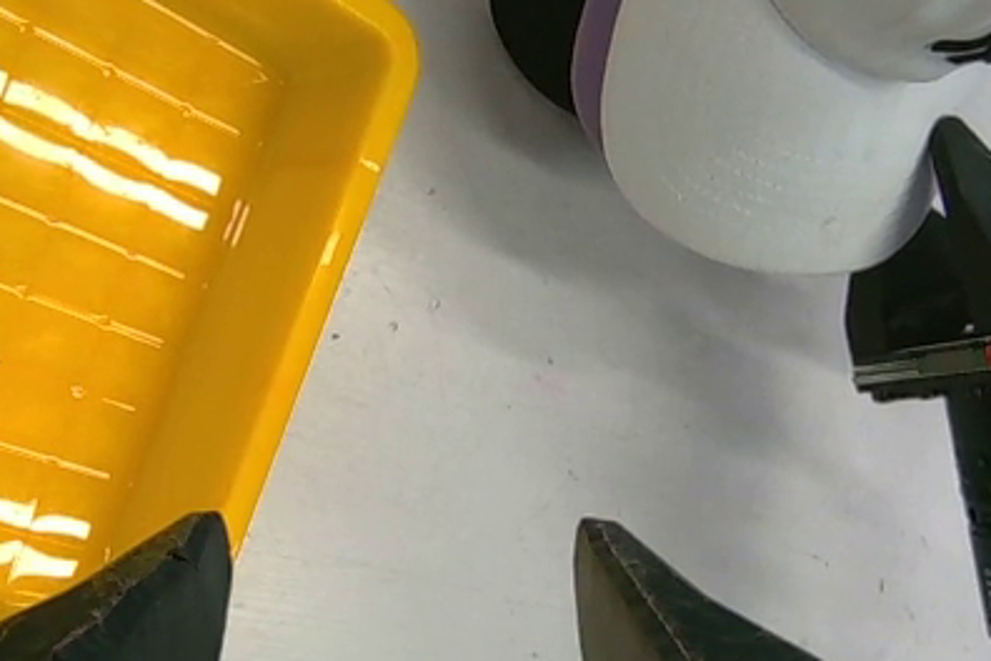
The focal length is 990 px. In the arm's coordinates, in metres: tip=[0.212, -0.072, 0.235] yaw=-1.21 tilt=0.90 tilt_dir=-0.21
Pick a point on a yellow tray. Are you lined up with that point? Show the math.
Yellow tray: at (31, 321)
Where the gripper would land if lowered vertically: (55, 390)
Gap right in the picture ≈ -0.006 m
Gap up in the picture ≈ 0.024 m
Picture right, in the arm's axes = (cos(yaw), sin(yaw)) = (cos(-1.21), sin(-1.21)) = (0.353, -0.936)
Picture up, in the arm's axes = (-sin(yaw), cos(yaw)) = (0.936, 0.353)
Move = gap right × picture right + gap up × picture up = -0.006 × (0.353, -0.936) + 0.024 × (0.936, 0.353) = (0.020, 0.014) m
Target = tip + move = (0.212, -0.072) + (0.020, 0.014) = (0.232, -0.058) m
Length of the move = √(0.020² + 0.014²) = 0.024 m
Lined up (within 0.02 m)? 0.024 ≥ 0.02, so no
